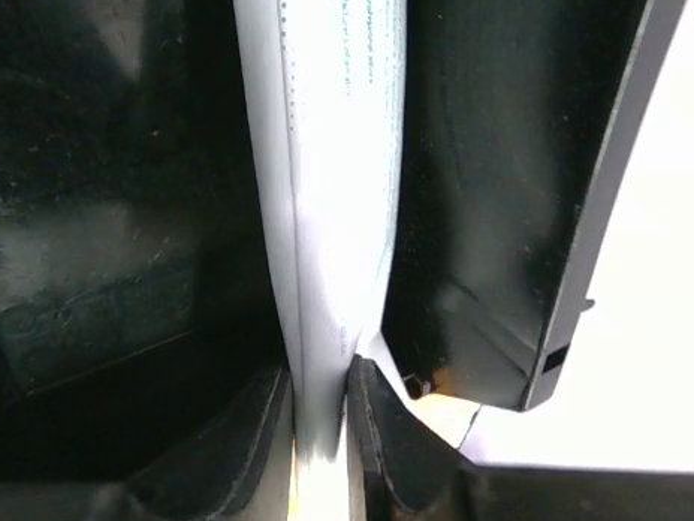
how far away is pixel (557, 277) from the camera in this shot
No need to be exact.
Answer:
0.13 m
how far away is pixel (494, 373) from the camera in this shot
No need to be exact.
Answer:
0.15 m
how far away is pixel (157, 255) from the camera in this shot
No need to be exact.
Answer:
0.16 m
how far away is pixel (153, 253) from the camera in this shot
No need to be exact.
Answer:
0.16 m
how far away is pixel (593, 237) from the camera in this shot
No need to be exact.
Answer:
0.12 m
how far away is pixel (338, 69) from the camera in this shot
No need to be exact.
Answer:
0.12 m
